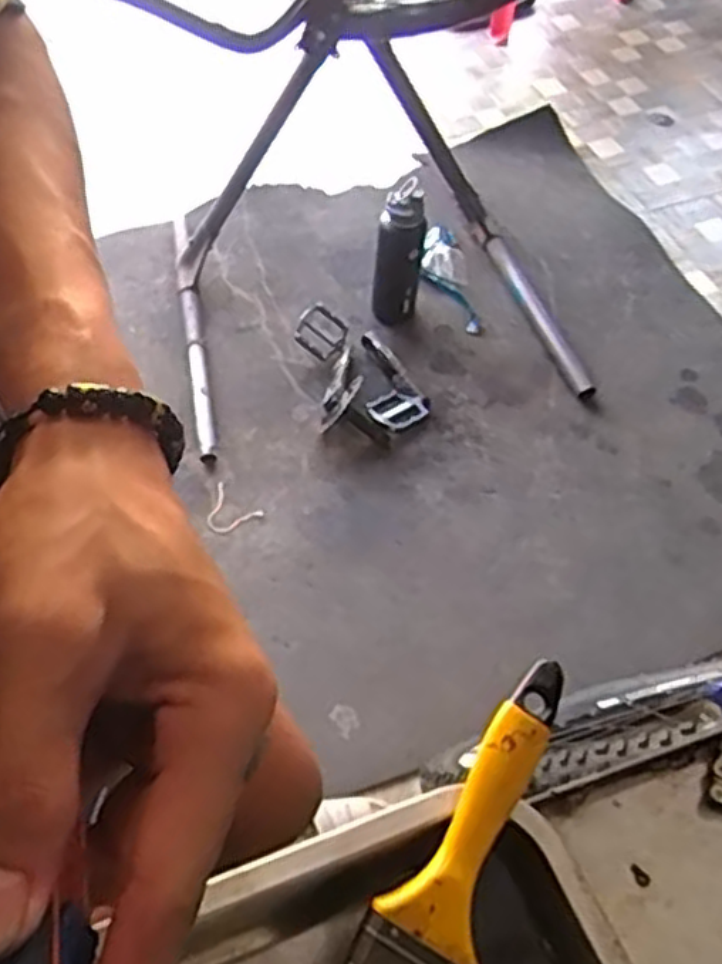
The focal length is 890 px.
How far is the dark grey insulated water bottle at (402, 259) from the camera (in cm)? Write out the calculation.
Edges: (409, 173), (391, 328)
Actual span ≈ 29.9 cm
Apparent span = √((409 - 391)² + (328 - 173)²) = 156 px
Depth = focal length × actual span / apparent span = 890 × 29.9 / 156 = 170.6 cm
